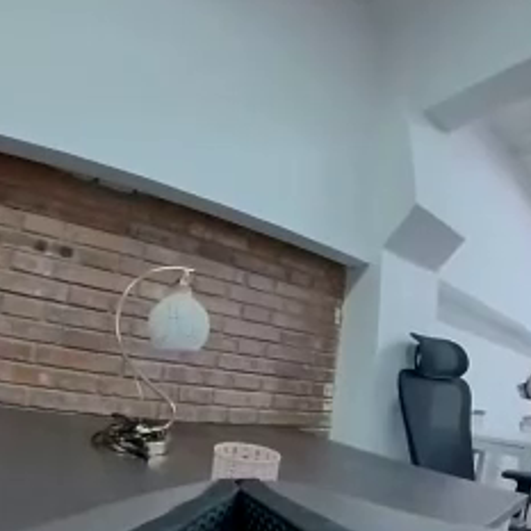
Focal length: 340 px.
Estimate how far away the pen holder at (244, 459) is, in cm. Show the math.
Actual size ≈ 8.3 cm
Edge pixels: (212, 460), (278, 463)
Size in the image = √((278 - 212)² + (463 - 460)²) = 66 px
Distance from the camera = focal length × actual size / size in the image = 340 × 8.3 / 66 = 42.8 cm
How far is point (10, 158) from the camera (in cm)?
85.7
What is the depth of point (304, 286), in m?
1.335
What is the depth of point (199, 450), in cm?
77.4
